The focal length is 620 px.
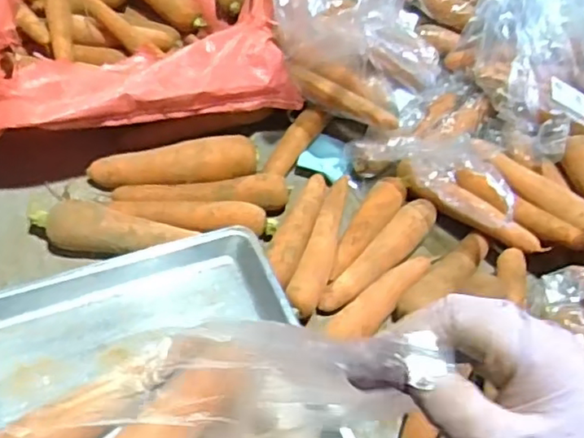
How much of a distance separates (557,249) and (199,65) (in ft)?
1.605

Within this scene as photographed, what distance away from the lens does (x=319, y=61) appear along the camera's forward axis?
851 mm

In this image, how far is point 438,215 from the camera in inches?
30.84

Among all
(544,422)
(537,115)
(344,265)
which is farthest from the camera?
(537,115)

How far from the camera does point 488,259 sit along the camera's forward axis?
0.758 m

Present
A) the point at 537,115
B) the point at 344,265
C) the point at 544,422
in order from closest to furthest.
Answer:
the point at 544,422 < the point at 344,265 < the point at 537,115

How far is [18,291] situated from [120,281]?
8.7cm

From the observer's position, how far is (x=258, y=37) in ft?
2.643

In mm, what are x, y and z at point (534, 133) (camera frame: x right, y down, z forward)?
(314, -110, 812)

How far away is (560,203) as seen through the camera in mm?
740

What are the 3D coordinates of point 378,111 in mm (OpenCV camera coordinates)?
(110, -137, 790)

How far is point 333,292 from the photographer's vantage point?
68.8 centimetres

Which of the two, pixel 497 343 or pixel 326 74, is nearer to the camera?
pixel 497 343

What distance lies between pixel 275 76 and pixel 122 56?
0.248m

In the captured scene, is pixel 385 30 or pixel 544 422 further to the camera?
pixel 385 30

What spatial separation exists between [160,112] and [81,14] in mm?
261

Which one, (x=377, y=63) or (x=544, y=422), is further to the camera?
(x=377, y=63)

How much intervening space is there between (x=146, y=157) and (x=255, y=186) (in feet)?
0.470

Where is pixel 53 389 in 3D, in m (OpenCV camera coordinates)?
(-0.190, 0.136, 0.482)

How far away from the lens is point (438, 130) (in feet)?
2.839

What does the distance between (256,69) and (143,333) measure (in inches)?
15.71

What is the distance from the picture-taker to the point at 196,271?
22.16 inches

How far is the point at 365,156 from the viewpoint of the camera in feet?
2.625
